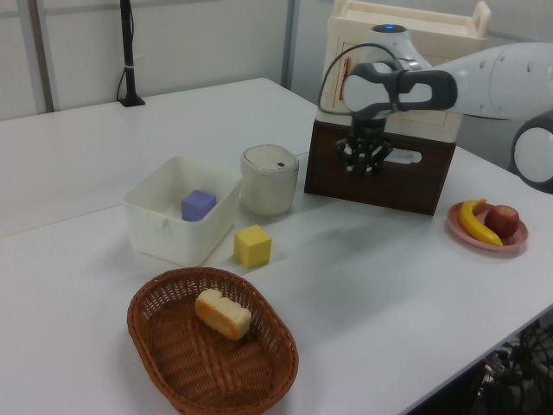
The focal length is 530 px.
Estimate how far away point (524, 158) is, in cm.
66.0
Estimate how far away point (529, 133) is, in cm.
65.5
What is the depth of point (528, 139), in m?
0.654
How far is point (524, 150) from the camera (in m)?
0.659
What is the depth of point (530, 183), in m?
0.675
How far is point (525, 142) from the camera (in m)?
0.657
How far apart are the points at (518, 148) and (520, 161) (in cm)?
1.8
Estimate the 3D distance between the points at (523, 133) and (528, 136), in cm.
1.8
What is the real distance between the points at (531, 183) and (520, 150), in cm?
4.4
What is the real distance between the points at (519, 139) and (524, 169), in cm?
4.1
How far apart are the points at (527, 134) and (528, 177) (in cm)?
5.4
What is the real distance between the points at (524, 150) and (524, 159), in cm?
1.1
